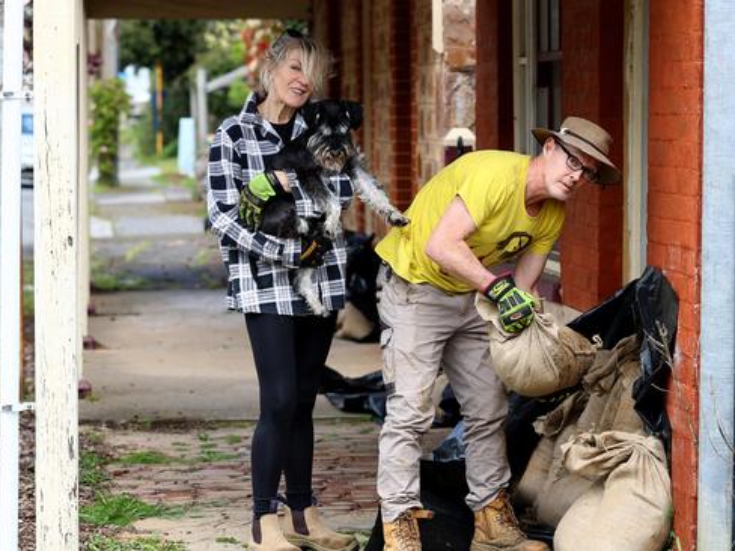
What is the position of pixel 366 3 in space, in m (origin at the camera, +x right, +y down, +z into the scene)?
(-0.01, -2.53, 32.66)

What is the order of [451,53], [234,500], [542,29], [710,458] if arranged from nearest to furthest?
1. [710,458]
2. [234,500]
3. [542,29]
4. [451,53]

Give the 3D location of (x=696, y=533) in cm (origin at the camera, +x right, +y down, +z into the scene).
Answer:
(114, 90, 1219)

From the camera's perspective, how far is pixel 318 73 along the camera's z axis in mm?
13215

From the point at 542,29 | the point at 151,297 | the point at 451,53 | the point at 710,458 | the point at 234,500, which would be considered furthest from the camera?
the point at 151,297

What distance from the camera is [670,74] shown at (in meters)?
12.4

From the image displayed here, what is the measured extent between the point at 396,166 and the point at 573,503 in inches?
650

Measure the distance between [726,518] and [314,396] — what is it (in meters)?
2.23

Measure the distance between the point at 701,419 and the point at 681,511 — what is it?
0.51 m

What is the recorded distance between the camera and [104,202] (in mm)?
67870

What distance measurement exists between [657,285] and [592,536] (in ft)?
3.37

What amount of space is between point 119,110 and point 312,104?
66.8 metres

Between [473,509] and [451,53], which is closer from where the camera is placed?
[473,509]

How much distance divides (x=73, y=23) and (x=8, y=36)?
0.36 metres

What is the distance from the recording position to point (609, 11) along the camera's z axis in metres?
16.6

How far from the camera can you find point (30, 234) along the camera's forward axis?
46.1m

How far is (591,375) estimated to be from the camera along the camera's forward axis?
14.0m

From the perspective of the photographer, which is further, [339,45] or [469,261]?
[339,45]

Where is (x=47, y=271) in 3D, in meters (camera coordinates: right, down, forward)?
(-1.08, -0.01, 11.89)

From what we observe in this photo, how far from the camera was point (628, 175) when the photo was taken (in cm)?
1632

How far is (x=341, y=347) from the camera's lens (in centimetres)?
2694

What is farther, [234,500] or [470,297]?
[234,500]

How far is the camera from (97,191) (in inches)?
2948
